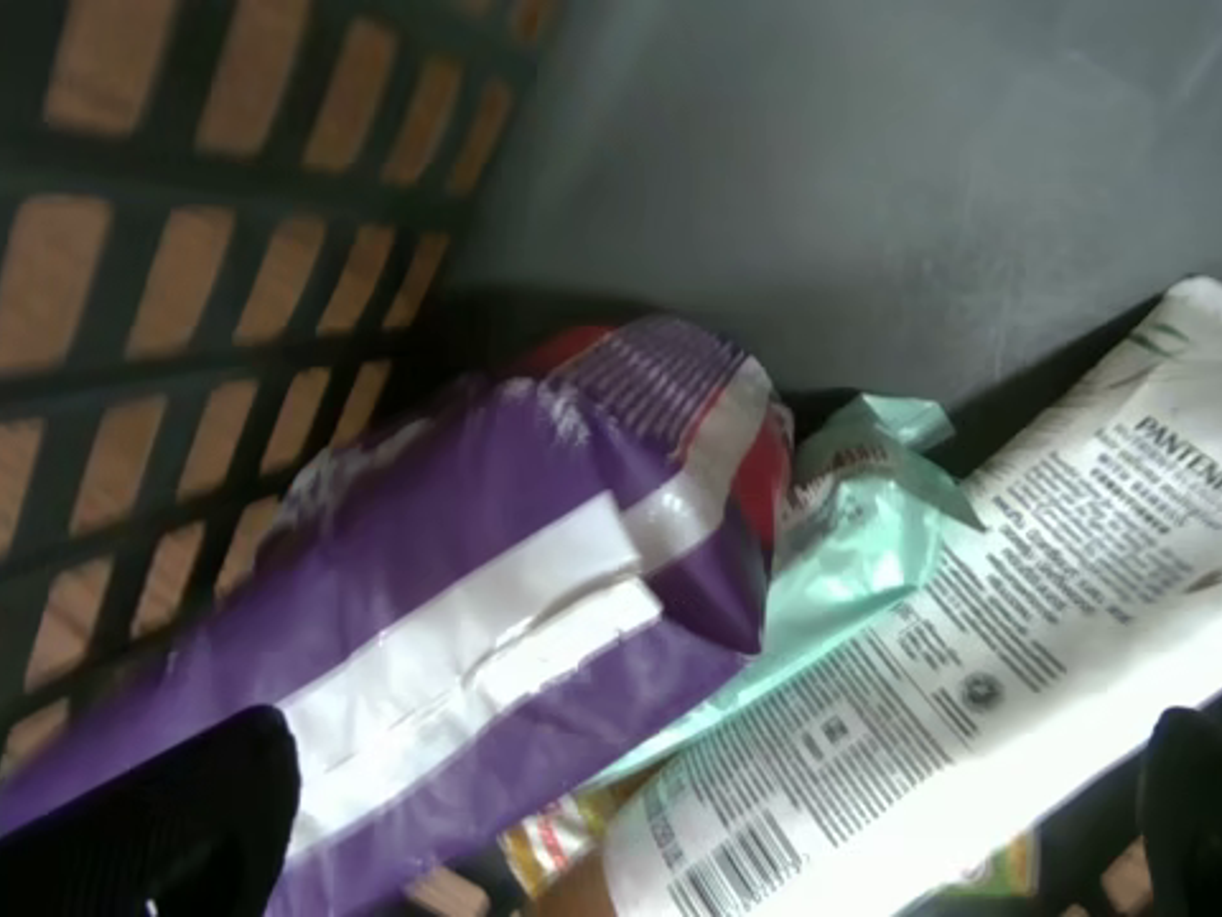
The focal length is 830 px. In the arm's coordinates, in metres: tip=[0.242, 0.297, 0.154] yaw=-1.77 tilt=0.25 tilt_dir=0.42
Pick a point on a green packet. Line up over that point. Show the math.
Green packet: at (879, 500)
Going straight down, the gripper lands at: (712, 688)
Error right in the image ≈ 0.024 m
Error up in the image ≈ 0.012 m
Image right, in the arm's axes = (cos(yaw), sin(yaw)) = (cos(-1.77), sin(-1.77)) = (-0.198, -0.980)
Image up, in the arm's axes = (-sin(yaw), cos(yaw)) = (0.980, -0.198)
Move = error right * image right + error up * image up = 0.024 * (-0.198, -0.980) + 0.012 * (0.980, -0.198) = (0.007, -0.026) m
New position = tip + move = (0.242, 0.297) + (0.007, -0.026) = (0.249, 0.271) m
Distance to move = sqrt(0.007^2 + (-0.026)^2) = 0.027 m
Lined up before the move (within 0.02 m)? 0.027 >= 0.02, so no
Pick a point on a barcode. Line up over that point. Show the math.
Barcode: at (754, 862)
Going straight down, the gripper lands at: (712, 688)
Error right in the image ≈ 0.004 m
Error up in the image ≈ -0.060 m
Image right, in the arm's axes = (cos(yaw), sin(yaw)) = (cos(-1.77), sin(-1.77)) = (-0.198, -0.980)
Image up, in the arm's axes = (-sin(yaw), cos(yaw)) = (0.980, -0.198)
Move = error right * image right + error up * image up = 0.004 * (-0.198, -0.980) + (-0.060) * (0.980, -0.198) = (-0.060, 0.008) m
New position = tip + move = (0.242, 0.297) + (-0.060, 0.008) = (0.182, 0.305) m
Distance to move = sqrt((-0.060)^2 + 0.008^2) = 0.061 m
Lined up before the move (within 0.02 m)? 0.061 >= 0.02, so no
